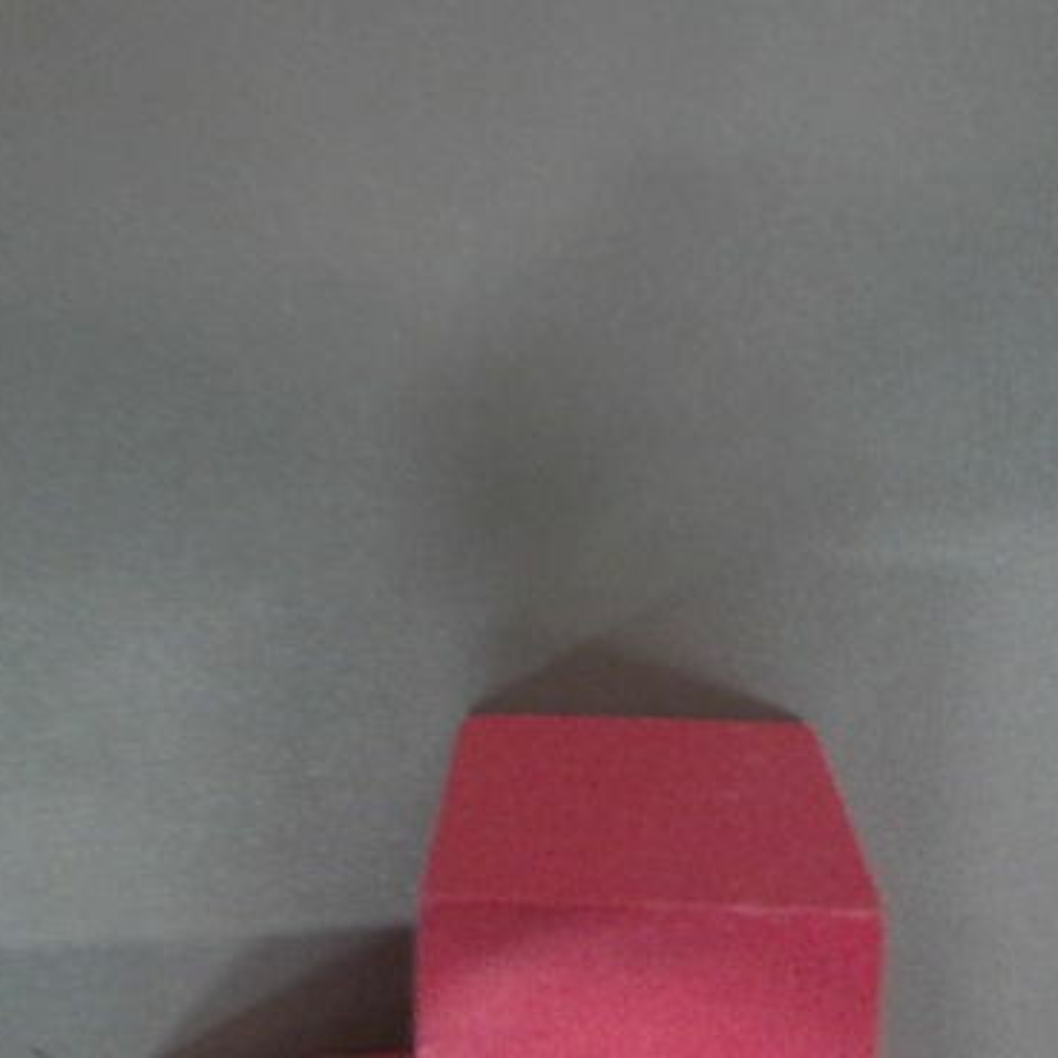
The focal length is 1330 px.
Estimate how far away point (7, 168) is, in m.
0.183
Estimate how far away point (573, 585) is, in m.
0.189
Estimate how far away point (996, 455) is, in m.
0.183
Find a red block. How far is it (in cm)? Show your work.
Location: (651, 886)
Endpoints: (426, 886), (872, 886)
Size in the image = 872 - 426 = 446 px
Actual size ≈ 4.6 cm
Depth = focal length * actual size / size in the image = 1330 * 4.6 / 446 = 13.7 cm
